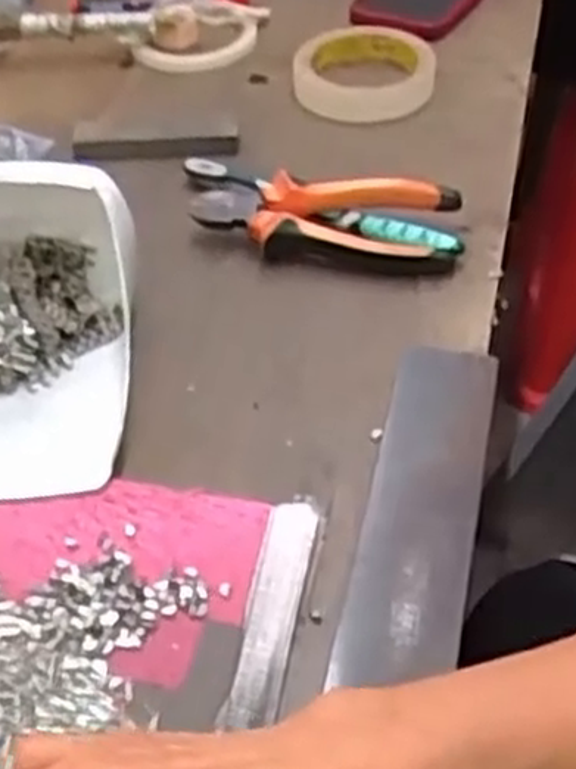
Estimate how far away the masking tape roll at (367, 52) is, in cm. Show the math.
Opposite edges: (292, 74), (436, 74)
True span ≈ 10.4 cm
Span in pixels = 436 - 292 = 144 px
Focal length ≈ 1070 px
Depth = focal length * true span / span in pixels = 1070 * 10.4 / 144 = 77.3 cm
